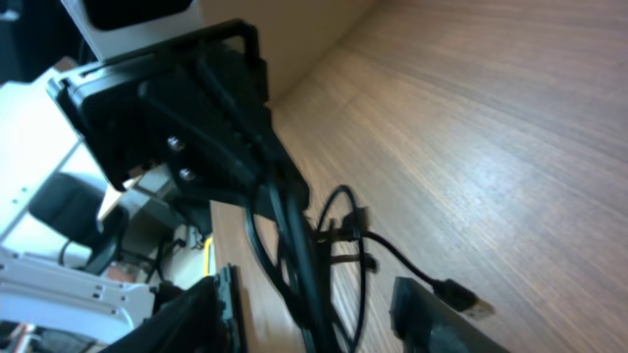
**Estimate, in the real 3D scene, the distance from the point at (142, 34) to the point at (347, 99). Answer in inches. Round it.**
Somewhere around 22 inches.

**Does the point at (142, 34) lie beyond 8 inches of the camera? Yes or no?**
No

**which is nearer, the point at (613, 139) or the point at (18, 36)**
It looks like the point at (18, 36) is nearer.

